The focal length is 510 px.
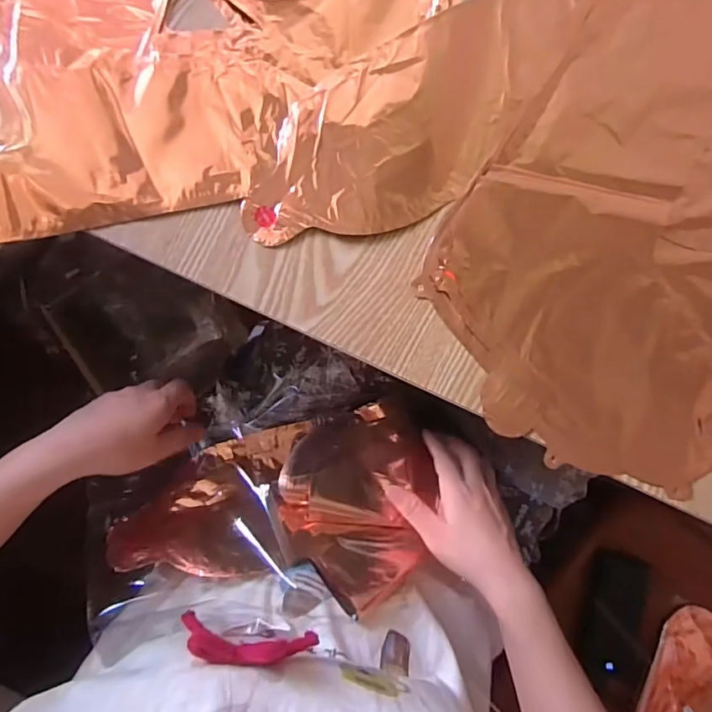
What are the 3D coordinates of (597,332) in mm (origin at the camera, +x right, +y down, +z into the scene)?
(174, -17, 368)

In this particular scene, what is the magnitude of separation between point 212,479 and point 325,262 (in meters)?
0.23

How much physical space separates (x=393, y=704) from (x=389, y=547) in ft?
0.55

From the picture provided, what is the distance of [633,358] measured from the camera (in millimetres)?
371

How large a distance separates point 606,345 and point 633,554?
0.51 meters

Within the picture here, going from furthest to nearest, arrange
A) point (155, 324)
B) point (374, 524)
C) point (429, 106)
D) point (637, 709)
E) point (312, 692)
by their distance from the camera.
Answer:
point (155, 324)
point (637, 709)
point (374, 524)
point (429, 106)
point (312, 692)

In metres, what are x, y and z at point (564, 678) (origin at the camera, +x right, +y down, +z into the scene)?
(0.150, 0.233, 0.370)

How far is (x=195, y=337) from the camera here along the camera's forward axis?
0.94 metres

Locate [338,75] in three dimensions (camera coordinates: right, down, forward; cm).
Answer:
(-1.2, -19.7, 36.0)

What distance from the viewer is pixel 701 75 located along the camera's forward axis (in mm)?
388

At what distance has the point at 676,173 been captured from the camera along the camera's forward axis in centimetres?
38.0

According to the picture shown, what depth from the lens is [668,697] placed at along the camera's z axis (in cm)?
71.8

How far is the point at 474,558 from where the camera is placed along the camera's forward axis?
1.306ft

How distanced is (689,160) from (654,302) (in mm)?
113

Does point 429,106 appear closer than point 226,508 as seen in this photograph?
Yes

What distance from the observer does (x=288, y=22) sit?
1.189 feet

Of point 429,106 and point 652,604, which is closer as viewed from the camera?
point 429,106

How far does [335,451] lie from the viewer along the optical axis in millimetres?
465

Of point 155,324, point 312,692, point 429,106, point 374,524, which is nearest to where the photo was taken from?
point 312,692

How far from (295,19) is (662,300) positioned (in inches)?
13.03

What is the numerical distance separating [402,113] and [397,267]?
0.11 m

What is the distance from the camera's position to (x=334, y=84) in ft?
1.18

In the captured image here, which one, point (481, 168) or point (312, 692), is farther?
point (481, 168)
